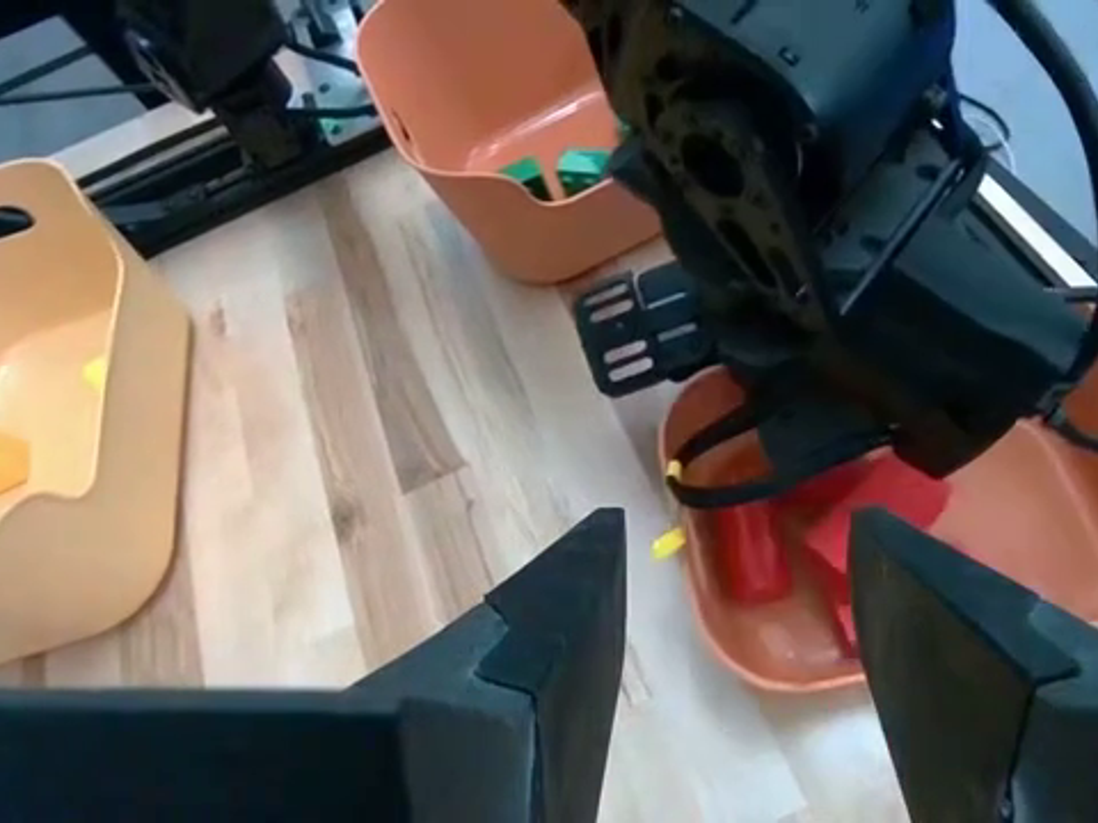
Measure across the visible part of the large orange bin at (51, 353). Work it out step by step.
True span ≈ 28.2 cm
Opposite edges: (53, 165), (53, 645)
Apparent span = 645 - 165 = 480 px
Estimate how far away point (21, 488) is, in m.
0.47
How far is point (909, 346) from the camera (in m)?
0.22
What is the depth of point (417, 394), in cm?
45.8
